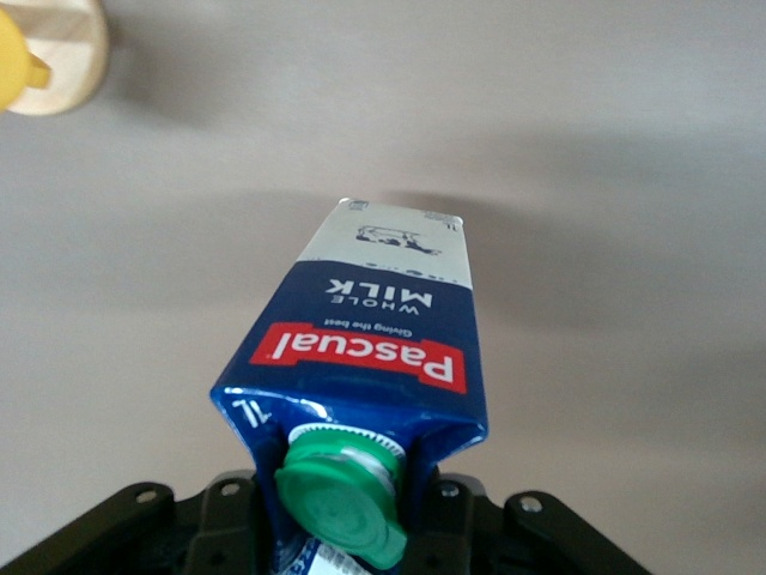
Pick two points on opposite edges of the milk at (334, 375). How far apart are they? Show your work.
Actual size ≈ 6.1 cm
Edge pixels: (255, 323), (452, 453)
Apparent size = √((452 - 255)² + (453 - 323)²) = 236 px
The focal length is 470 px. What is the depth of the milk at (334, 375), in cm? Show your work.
Depth = focal length · actual size / apparent size = 470 · 6.1 / 236 = 12.1 cm
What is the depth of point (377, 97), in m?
0.357
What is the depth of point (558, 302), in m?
0.406
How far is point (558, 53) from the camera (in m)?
0.339
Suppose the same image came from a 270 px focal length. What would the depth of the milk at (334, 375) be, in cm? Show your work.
Depth = focal length · actual size / apparent size = 270 · 6.1 / 236 = 7.0 cm
